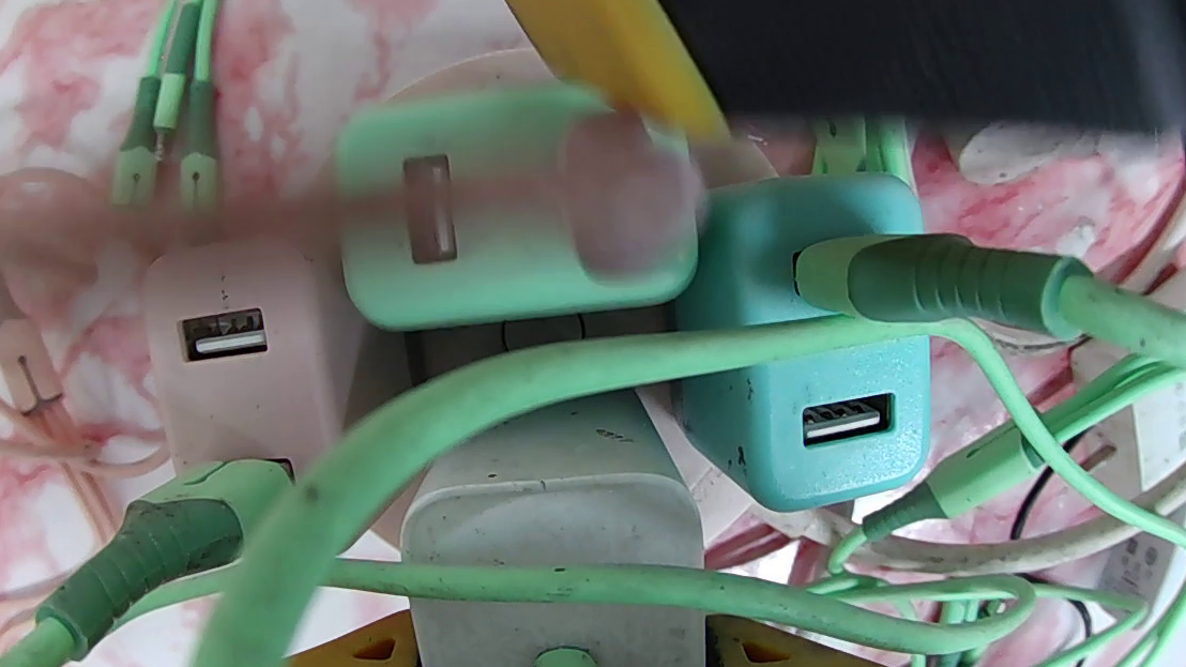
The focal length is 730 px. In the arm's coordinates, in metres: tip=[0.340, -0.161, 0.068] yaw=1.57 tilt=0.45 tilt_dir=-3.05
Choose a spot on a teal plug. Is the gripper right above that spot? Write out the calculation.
Teal plug: pixel (830, 427)
Going straight down, the gripper lands at: (532, 622)
Gap right in the image: about 0.035 m
Gap up in the image: about 0.030 m
Image right, in the arm's axes = (cos(yaw), sin(yaw)) = (cos(1.57), sin(1.57)) = (0.001, 1.000)
Image up, in the arm's axes = (-sin(yaw), cos(yaw)) = (-1.000, 0.001)
Move = gap right * image right + gap up * image up = 0.035 * (0.001, 1.000) + 0.030 * (-1.000, 0.001) = (-0.030, 0.035) m
Target = tip + move = (0.340, -0.161) + (-0.030, 0.035) = (0.310, -0.126) m
Distance to move = sqrt((-0.030)^2 + 0.035^2) = 0.046 m
Lined up (within 0.02 m)? 0.046 >= 0.02, so no
